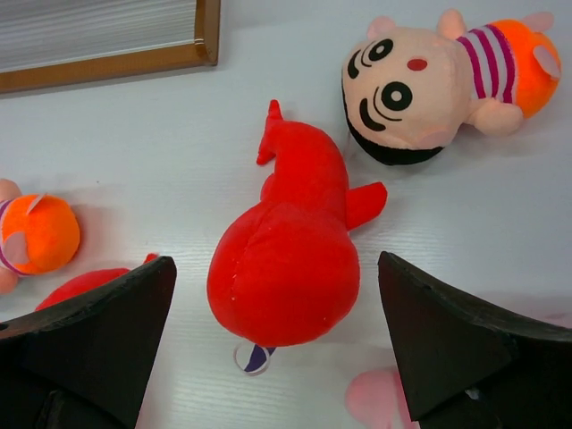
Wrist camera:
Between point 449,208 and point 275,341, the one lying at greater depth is point 449,208.
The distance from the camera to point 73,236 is 14.4 inches.
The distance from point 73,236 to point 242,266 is 9.0 inches.
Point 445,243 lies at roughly 12.4 inches from the camera.
